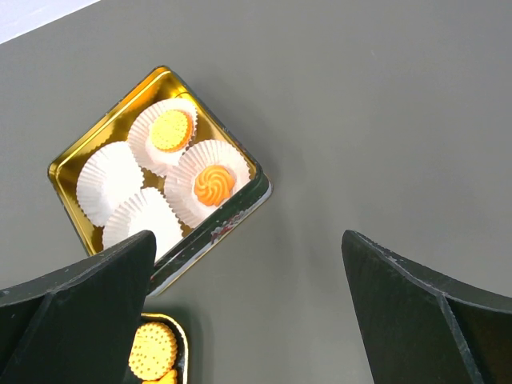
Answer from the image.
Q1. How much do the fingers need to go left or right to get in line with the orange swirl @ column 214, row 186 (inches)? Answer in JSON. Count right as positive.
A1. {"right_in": -1.5}

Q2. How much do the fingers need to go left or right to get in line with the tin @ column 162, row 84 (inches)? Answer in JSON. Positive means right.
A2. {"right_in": -3.8}

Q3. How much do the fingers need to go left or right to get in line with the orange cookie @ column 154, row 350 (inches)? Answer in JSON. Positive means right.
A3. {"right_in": -3.5}

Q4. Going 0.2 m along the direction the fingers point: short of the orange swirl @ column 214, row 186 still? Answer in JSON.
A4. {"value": false}

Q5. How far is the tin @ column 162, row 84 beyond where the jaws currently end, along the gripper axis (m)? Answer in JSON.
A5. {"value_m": 0.227}

